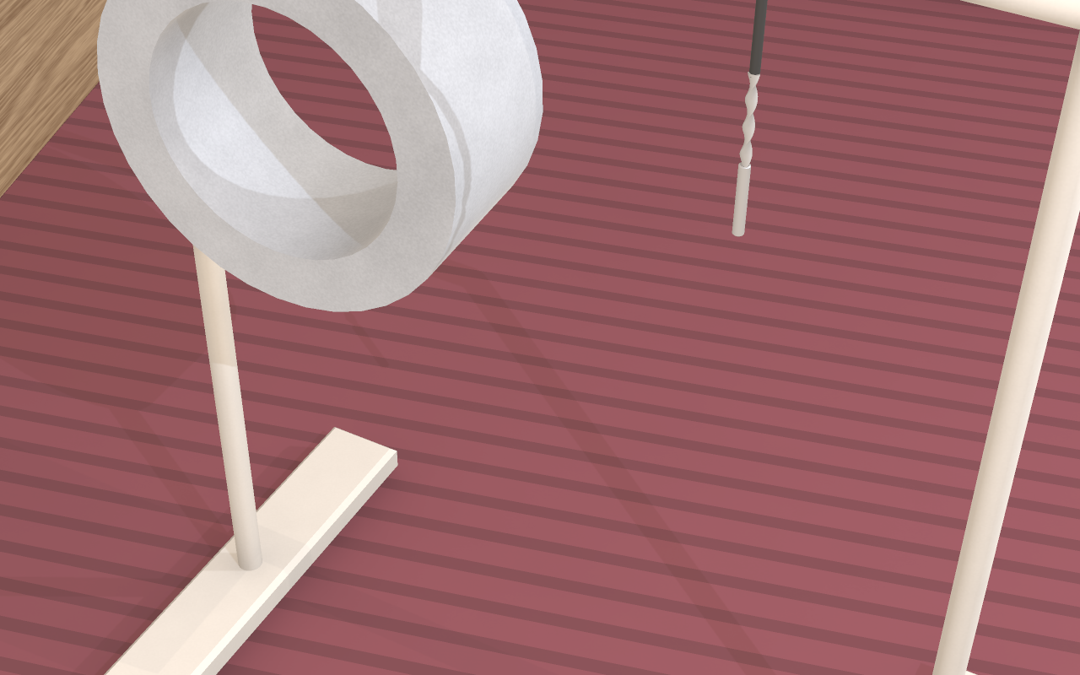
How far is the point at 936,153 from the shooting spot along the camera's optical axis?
35.93 inches

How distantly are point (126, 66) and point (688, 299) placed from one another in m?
0.393

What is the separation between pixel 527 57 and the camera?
1.517 feet

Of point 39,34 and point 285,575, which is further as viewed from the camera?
point 39,34

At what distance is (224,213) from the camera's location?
489mm

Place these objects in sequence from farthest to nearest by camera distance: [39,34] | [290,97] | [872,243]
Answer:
[39,34], [290,97], [872,243]

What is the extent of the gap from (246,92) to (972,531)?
236mm

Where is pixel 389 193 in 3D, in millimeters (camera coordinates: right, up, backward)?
(-42, 41, -503)

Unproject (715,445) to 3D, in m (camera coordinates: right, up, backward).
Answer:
(0.073, -0.045, -0.742)

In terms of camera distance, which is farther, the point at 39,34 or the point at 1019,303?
the point at 39,34

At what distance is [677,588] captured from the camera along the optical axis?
68.0 cm

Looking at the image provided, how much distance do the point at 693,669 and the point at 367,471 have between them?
15.3 centimetres

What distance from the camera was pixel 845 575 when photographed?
68.6 cm

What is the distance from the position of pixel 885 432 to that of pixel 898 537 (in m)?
0.061

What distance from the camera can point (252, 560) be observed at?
2.174 feet

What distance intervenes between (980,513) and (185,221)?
0.758 feet

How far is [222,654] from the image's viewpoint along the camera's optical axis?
0.639 m

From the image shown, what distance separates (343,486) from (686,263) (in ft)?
0.727

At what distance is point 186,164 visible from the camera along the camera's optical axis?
48.7cm

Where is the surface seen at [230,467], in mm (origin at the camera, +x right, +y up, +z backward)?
(-110, -46, -632)

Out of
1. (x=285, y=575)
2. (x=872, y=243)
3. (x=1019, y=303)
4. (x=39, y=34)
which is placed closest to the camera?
(x=1019, y=303)

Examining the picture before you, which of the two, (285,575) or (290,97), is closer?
(285,575)

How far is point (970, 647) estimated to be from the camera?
51.1 centimetres
